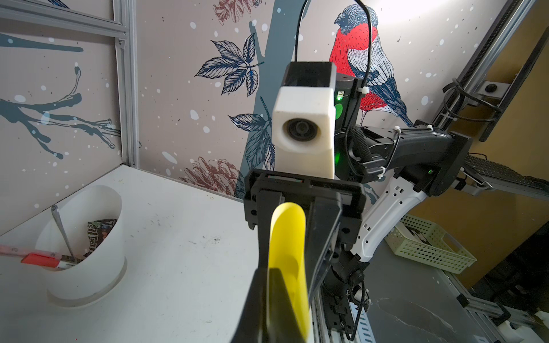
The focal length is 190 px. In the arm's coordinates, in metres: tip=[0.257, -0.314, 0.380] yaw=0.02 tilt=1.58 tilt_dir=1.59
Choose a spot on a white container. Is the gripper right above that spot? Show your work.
White container: at (77, 286)
Where the gripper would land: (271, 276)
Offset right in the picture: about -0.260 m
Offset up in the picture: about 0.145 m, after correcting for the viewing angle (in raw pixels, the point is below the landing spot)
Picture right, in the arm's axes = (cos(yaw), sin(yaw)) = (cos(0.02), sin(0.02)) = (1.000, 0.020)
Picture up, in the arm's axes = (-sin(yaw), cos(yaw)) = (-0.020, 1.000)
Move = offset right * picture right + offset up * picture up = -0.260 * (1.000, 0.020) + 0.145 * (-0.020, 1.000) = (-0.263, 0.140) m
New position = tip + move = (0.257, -0.314) + (-0.263, 0.140) = (-0.006, -0.174) m
Length of the move = sqrt((-0.263)^2 + 0.140^2) = 0.298 m
Lined up (within 0.02 m)? 0.298 >= 0.02, so no
